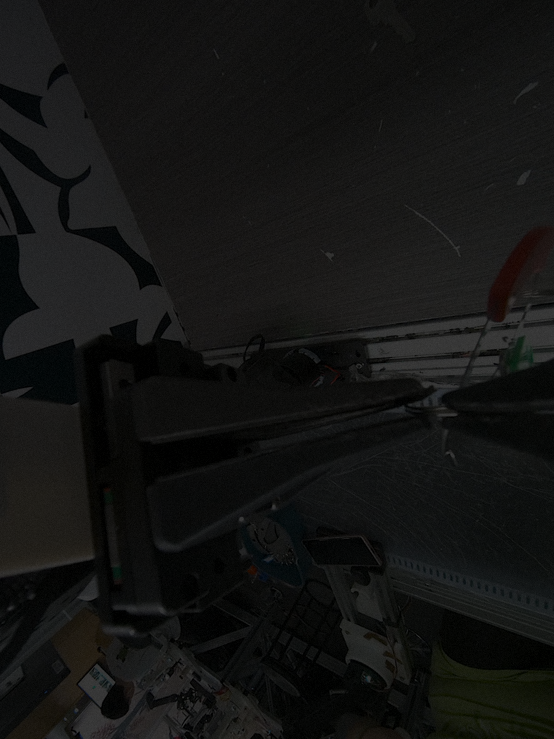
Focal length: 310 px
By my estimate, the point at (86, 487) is 10 centimeters from the camera.
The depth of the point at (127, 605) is 8 centimeters.
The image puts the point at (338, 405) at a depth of 9 centimeters.
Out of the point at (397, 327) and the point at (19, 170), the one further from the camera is the point at (19, 170).
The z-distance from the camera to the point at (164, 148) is 50 centimeters.
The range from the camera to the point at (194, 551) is 10 centimeters.
